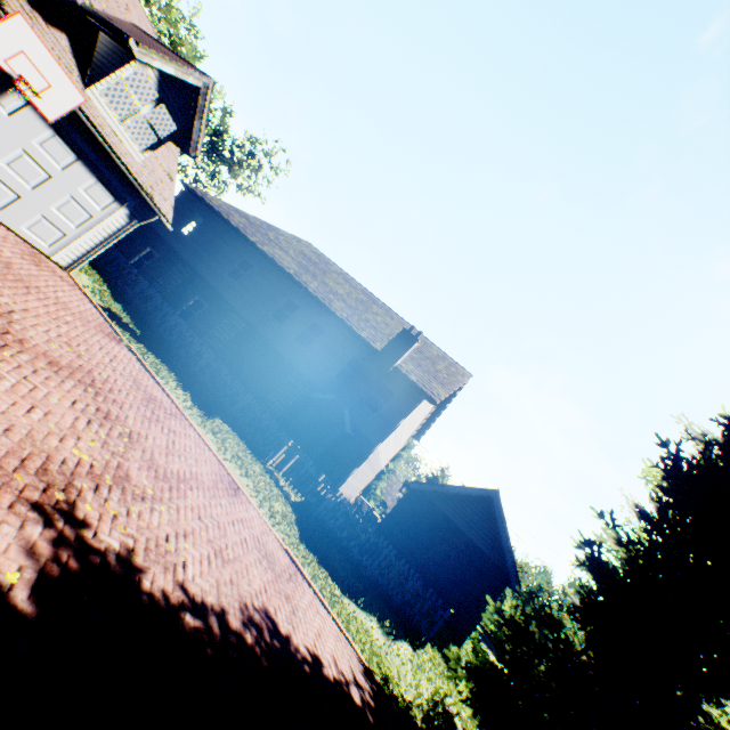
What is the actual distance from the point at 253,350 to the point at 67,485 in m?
15.2

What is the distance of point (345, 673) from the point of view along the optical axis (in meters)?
6.93

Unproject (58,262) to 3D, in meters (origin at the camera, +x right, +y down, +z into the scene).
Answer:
(-9.51, -3.17, 11.33)

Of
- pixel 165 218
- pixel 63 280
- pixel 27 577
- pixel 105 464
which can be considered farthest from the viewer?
pixel 165 218

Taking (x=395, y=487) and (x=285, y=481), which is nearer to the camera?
(x=285, y=481)

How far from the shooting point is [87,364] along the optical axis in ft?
23.7

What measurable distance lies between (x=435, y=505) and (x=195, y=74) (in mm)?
17253

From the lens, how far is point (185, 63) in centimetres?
1073

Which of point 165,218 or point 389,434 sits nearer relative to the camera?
point 165,218

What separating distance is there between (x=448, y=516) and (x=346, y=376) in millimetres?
8040

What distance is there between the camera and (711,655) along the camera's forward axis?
8242mm

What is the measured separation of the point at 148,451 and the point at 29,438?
249cm

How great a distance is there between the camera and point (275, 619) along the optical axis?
607cm

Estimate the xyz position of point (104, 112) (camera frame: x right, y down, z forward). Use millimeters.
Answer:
(-7068, -6852, 9898)

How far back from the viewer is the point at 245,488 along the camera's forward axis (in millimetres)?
9891

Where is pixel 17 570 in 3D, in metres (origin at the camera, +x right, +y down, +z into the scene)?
(-2.81, 1.66, 2.95)

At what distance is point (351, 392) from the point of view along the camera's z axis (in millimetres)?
17281

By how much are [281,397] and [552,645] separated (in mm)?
13693

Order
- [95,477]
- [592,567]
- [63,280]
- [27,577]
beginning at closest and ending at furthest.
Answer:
[27,577] < [95,477] < [592,567] < [63,280]

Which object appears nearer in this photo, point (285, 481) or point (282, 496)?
point (282, 496)

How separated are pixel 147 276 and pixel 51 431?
19.6 m

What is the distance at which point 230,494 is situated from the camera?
8555mm

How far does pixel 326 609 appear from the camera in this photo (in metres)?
8.49
